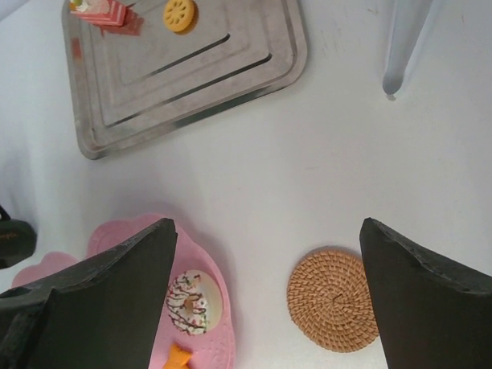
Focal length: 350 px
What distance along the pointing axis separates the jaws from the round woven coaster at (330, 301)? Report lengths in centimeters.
4.4 cm
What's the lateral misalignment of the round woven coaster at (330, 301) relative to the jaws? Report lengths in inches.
2.3 in right
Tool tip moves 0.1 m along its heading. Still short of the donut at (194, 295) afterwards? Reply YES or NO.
NO
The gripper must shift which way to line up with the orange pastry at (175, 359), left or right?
Left
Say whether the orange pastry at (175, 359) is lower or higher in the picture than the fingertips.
Lower
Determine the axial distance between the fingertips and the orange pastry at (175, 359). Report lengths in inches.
0.5 in
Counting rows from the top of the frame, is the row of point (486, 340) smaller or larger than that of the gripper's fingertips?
Larger
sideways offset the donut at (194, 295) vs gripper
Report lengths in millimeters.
79 mm left
